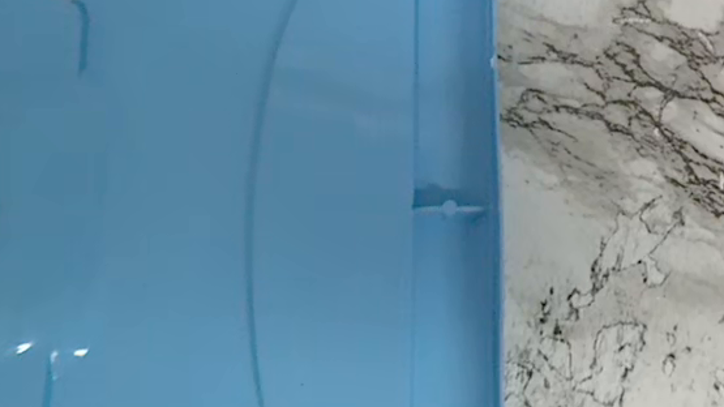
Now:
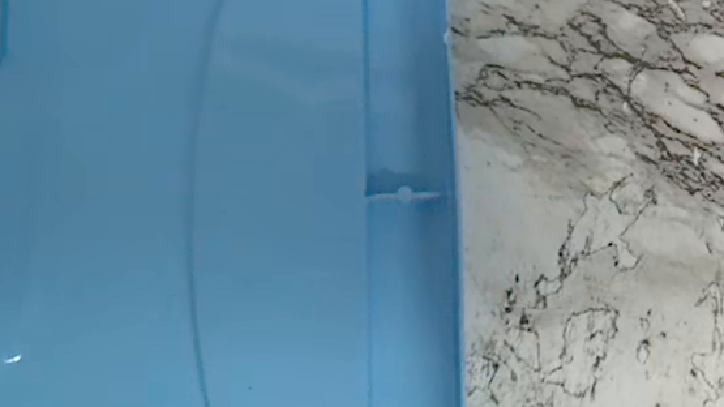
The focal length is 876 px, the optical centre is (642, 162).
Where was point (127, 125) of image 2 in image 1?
[194, 135]
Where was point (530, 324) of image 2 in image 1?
[563, 334]
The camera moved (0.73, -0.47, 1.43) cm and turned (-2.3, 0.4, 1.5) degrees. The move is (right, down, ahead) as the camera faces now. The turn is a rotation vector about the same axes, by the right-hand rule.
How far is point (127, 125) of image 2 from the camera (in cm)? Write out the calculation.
In image 1: (194, 135)
Lens distortion: small
Without the rotation = (194, 135) rotated by (2.3, -0.4, -1.5) degrees = (184, 111)
Parallax in x = 184 − 127 = 57 px
Pixels from centre = 184 − 642 = -458 px
Depth = (focal length × move right − pixels from centre × move ahead) ÷ parallax = (876 × 0.73 − (-458) × 1.43) ÷ 57 = (639.48 − (-654.94)) ÷ 57 = 1294.42 ÷ 57 = 22.7 cm
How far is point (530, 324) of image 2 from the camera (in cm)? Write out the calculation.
In image 1: (563, 334)
Lens distortion: small, but non-square pixels can throw off triangulation
Estimated depth ≈ 24.0 cm
